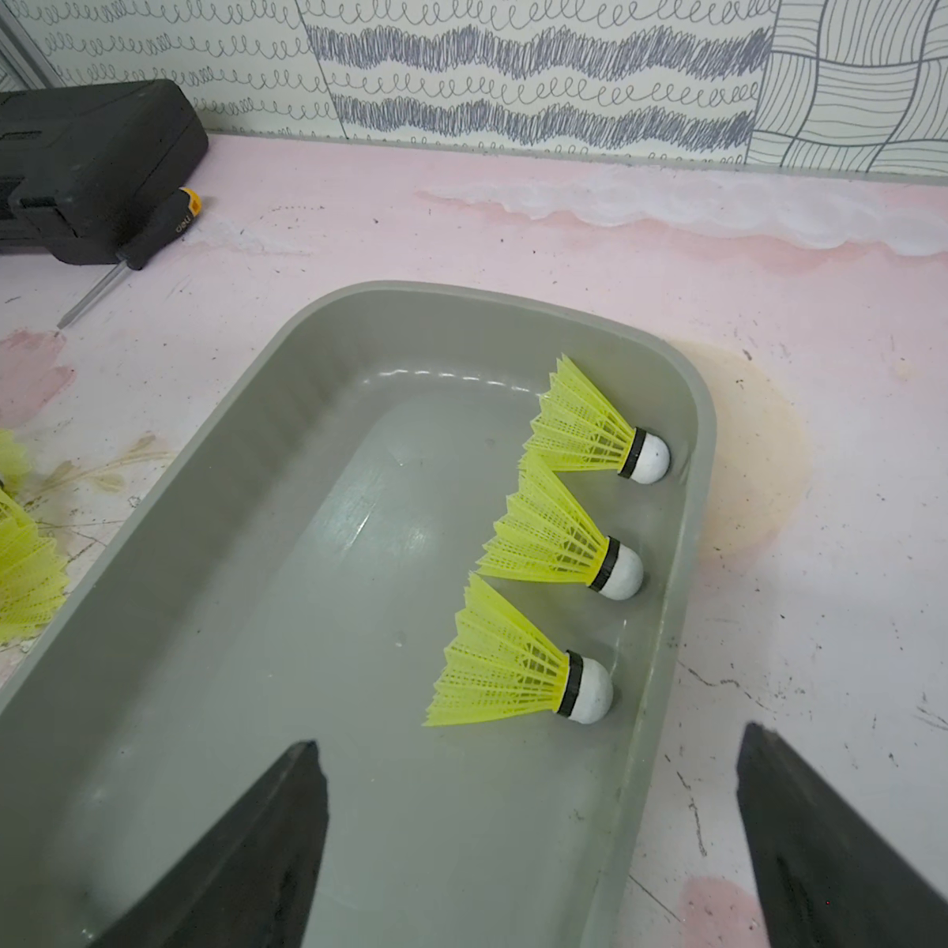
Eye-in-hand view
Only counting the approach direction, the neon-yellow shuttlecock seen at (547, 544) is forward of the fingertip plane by 0.144 meters.
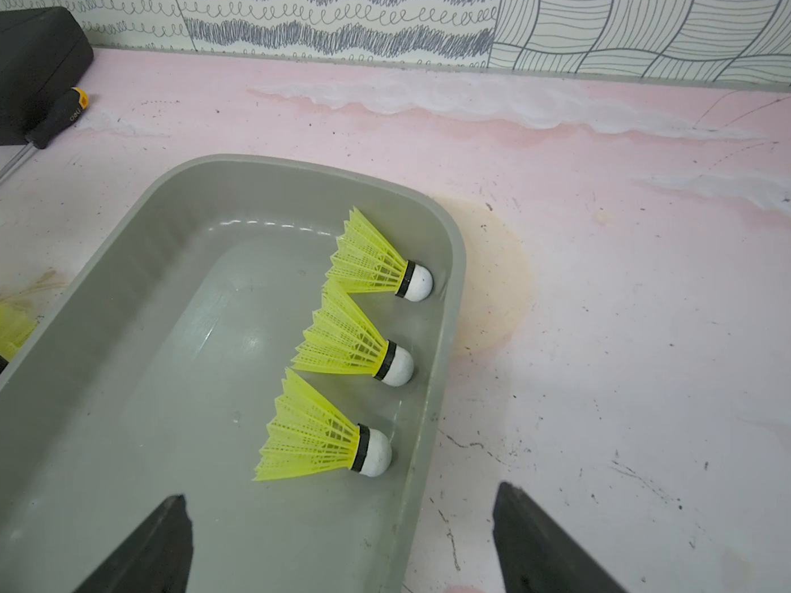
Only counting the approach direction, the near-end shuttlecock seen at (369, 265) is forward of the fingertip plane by 0.191 meters.
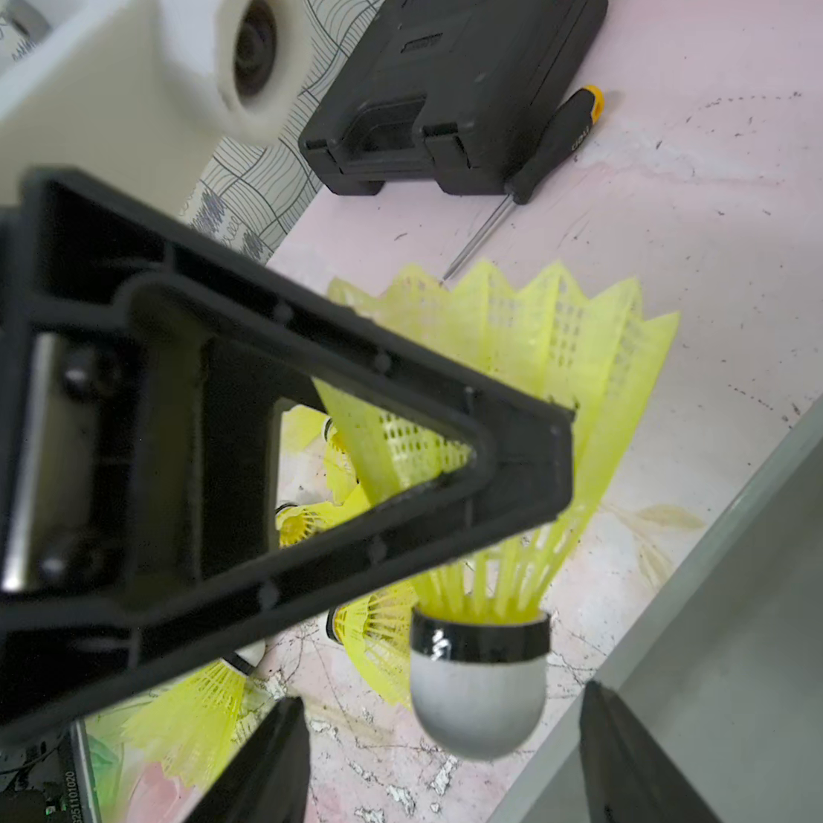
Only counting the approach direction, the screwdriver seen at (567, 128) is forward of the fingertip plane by 0.340 meters.
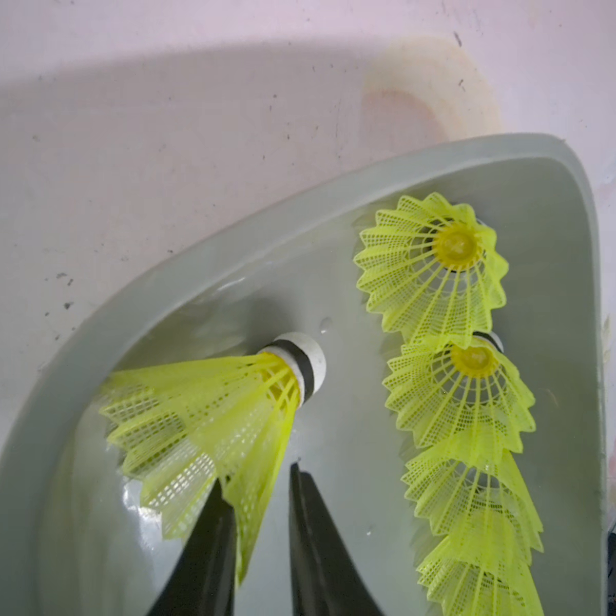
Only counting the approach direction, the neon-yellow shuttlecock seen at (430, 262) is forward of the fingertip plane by 0.113 meters.
